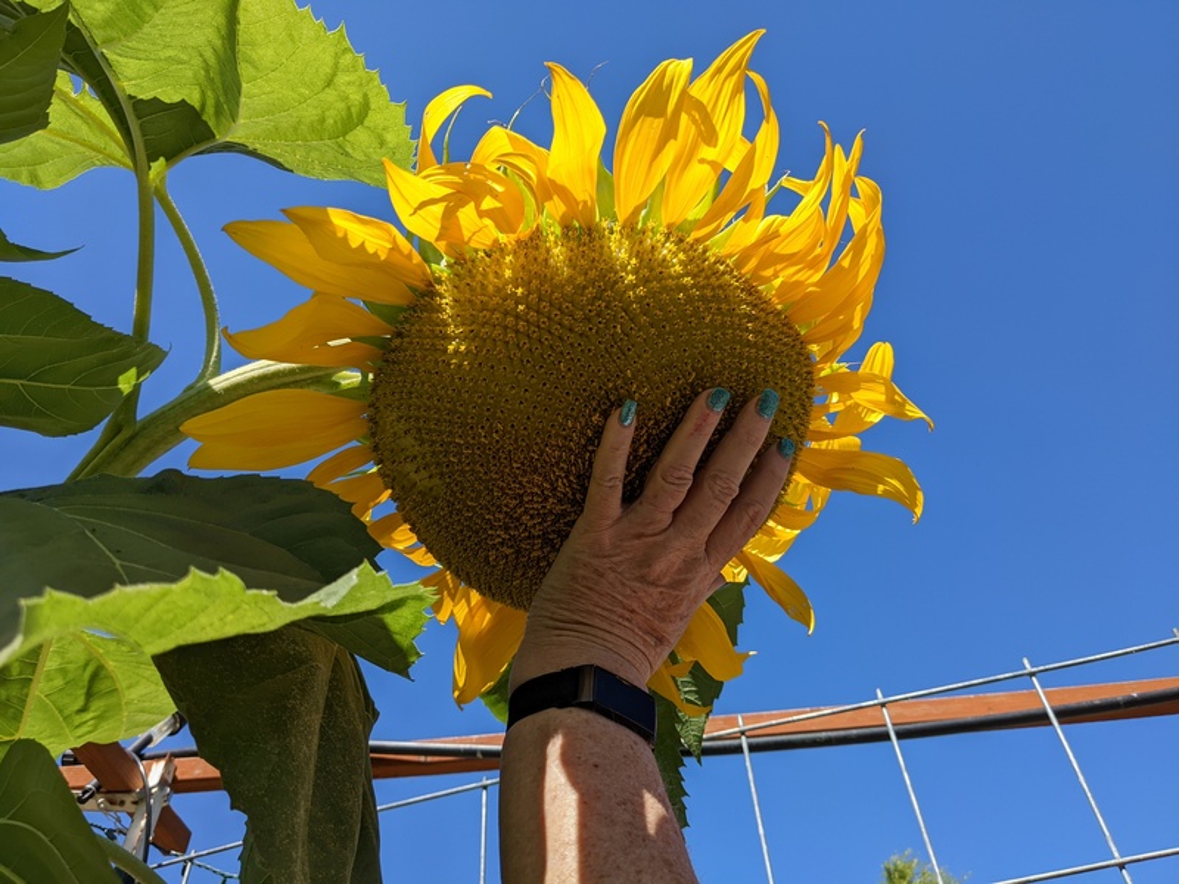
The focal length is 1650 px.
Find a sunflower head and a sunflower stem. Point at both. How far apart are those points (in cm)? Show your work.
Sunflower head: pixel (572, 339), depth ≈ 70.0 cm
Sunflower stem: pixel (204, 401), depth ≈ 73.4 cm
Gap in the image plane ≈ 16.6 cm
Depth gap = 73.4 - 70.0 = 3.4 cm
Total distance = sqrt(gap in the image plane^2 + depth gap^2) = sqrt(16.6^2 + 3.4^2) = 16.9 cm
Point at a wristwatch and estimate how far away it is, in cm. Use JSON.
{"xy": [585, 697], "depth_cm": 74.3}
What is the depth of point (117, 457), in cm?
71.4
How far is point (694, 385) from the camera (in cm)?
72.5
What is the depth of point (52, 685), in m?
0.77
